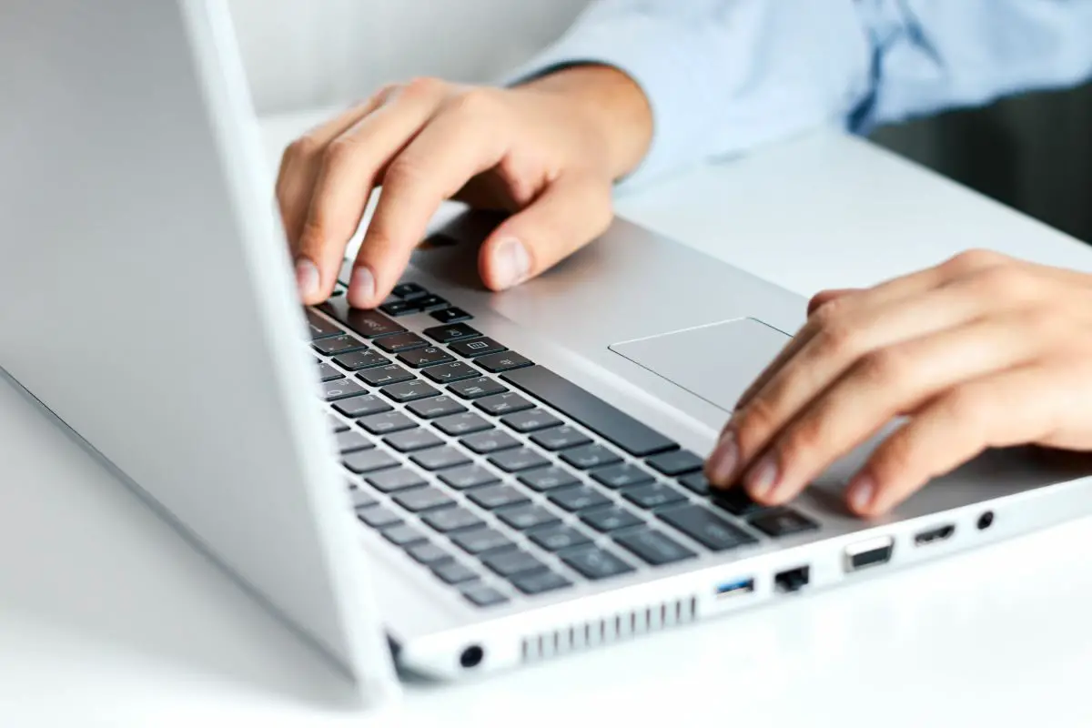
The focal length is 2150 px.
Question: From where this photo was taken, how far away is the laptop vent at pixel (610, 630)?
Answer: 32.3 inches

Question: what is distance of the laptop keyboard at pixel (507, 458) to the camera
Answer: 35.8 inches

